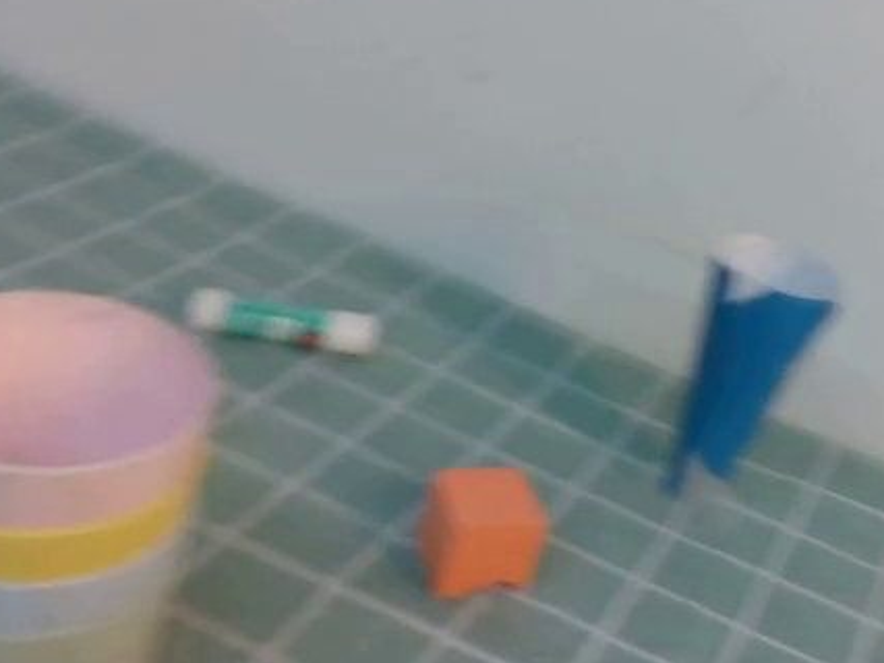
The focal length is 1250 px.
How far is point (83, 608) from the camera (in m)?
0.319
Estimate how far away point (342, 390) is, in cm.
59.0
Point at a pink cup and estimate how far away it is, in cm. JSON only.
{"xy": [96, 396], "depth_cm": 34.4}
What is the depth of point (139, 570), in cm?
32.5
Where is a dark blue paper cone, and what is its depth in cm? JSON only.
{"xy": [769, 293], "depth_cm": 50.6}
